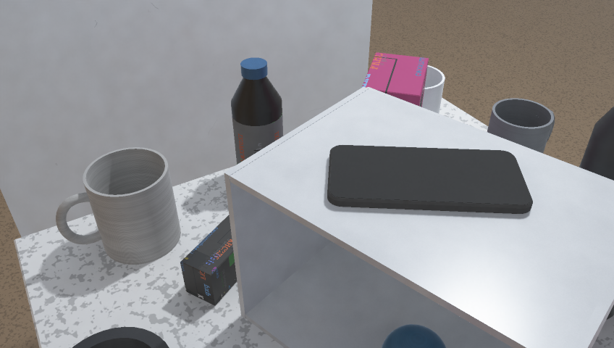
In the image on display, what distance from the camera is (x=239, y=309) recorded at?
0.545 metres

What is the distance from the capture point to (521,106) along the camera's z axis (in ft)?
2.231

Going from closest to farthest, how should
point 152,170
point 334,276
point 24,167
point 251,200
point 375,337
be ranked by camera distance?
point 251,200 < point 375,337 < point 334,276 < point 152,170 < point 24,167

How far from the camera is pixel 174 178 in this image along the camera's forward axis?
958 millimetres

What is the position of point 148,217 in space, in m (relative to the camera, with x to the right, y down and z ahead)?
(-0.162, 0.044, 0.563)

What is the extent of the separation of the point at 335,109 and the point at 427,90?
10.04 inches

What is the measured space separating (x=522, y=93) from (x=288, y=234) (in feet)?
6.623

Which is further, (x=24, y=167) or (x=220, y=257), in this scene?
(x=24, y=167)

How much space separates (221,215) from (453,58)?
2.136 metres

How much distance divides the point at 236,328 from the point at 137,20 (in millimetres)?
476

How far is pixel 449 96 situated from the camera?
2275 millimetres

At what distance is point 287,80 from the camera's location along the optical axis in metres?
0.971

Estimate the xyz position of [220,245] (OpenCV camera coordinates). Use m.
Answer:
(-0.087, 0.072, 0.553)

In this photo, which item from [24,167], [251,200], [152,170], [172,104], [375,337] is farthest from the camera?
[172,104]

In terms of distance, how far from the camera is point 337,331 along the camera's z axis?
51.6cm

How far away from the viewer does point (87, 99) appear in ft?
2.635

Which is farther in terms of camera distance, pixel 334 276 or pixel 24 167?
pixel 24 167

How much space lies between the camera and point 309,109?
1034 mm

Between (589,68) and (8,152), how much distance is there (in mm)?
2424

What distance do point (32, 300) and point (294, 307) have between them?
26.4cm

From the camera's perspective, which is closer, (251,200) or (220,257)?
(251,200)

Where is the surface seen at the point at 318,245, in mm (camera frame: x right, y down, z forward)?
(13, 77, 593)

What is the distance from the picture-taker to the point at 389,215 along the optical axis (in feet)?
1.288
